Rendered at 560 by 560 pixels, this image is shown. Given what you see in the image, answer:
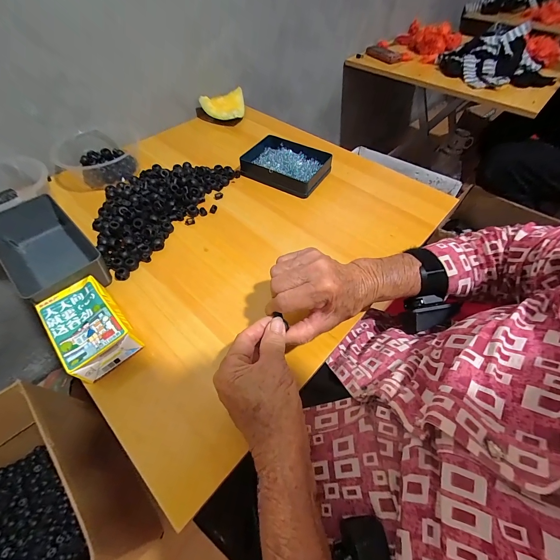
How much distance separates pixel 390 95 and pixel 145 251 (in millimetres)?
1289

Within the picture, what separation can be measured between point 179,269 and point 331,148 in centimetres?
41.4

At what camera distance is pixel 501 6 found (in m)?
1.484

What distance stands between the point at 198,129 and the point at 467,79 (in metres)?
0.860

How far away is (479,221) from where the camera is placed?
3.002 ft

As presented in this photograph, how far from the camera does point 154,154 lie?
1.814 ft

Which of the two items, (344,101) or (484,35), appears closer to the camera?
(484,35)

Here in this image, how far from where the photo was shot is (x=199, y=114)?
656 mm

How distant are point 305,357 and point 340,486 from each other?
12.1 centimetres

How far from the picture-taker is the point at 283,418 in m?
0.197

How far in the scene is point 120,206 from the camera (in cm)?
42.9

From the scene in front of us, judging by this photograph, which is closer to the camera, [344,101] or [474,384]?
[474,384]

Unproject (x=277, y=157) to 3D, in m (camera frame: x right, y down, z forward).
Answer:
(-0.005, -0.236, 0.514)

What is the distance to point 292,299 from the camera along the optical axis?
0.258 metres

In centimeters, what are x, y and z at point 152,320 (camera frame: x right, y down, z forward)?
(-16.1, 5.1, 33.7)

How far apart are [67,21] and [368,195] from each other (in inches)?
21.75

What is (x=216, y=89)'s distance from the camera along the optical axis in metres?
0.627

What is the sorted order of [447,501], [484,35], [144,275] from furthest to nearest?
[484,35], [144,275], [447,501]

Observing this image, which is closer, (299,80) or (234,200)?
(234,200)

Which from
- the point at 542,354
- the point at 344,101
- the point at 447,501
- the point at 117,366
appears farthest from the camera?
the point at 344,101

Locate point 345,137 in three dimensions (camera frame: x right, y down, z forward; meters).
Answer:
(0.373, -0.812, 1.528)

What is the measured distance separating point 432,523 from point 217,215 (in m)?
0.434

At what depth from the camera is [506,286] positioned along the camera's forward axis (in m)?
0.307
